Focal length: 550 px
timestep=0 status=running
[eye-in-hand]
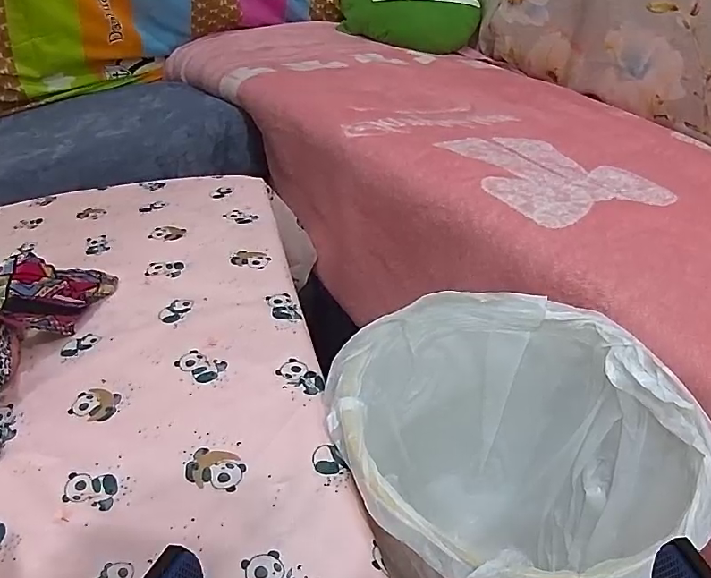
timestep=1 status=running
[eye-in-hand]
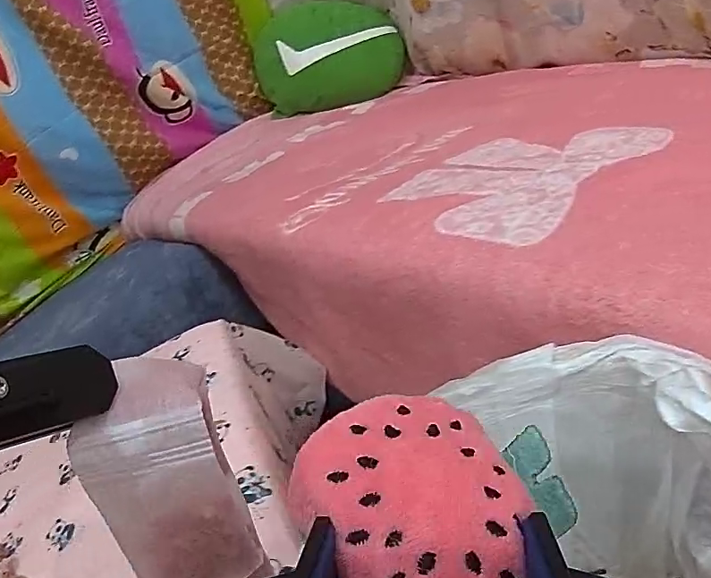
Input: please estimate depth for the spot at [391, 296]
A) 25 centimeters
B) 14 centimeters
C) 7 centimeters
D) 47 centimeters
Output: D) 47 centimeters
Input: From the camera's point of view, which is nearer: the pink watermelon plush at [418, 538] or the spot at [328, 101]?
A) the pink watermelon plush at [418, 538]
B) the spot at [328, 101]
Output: A) the pink watermelon plush at [418, 538]
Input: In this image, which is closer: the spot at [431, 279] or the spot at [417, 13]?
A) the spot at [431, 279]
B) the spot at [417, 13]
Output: A) the spot at [431, 279]
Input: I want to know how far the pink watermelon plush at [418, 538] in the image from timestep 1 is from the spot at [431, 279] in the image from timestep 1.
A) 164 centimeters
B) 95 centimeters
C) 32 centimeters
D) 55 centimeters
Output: C) 32 centimeters
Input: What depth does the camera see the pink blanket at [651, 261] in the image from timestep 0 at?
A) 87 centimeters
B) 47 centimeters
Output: B) 47 centimeters
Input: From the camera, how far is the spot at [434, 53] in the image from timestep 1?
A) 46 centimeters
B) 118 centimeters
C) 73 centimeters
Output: B) 118 centimeters
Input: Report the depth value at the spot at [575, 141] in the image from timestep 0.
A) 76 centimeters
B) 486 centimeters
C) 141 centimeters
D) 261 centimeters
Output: A) 76 centimeters
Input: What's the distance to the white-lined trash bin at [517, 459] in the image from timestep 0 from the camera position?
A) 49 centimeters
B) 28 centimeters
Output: A) 49 centimeters
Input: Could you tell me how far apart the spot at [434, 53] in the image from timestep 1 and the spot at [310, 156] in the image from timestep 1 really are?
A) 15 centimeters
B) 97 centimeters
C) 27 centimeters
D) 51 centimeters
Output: D) 51 centimeters
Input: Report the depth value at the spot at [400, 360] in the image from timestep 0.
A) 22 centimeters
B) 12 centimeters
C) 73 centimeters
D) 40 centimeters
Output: D) 40 centimeters
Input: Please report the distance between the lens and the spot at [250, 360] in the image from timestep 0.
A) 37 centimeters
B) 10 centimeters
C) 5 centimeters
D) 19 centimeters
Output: A) 37 centimeters
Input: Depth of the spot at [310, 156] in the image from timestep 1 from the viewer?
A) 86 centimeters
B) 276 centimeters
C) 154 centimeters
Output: A) 86 centimeters
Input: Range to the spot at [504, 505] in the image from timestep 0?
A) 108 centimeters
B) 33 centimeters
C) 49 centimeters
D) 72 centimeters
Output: C) 49 centimeters
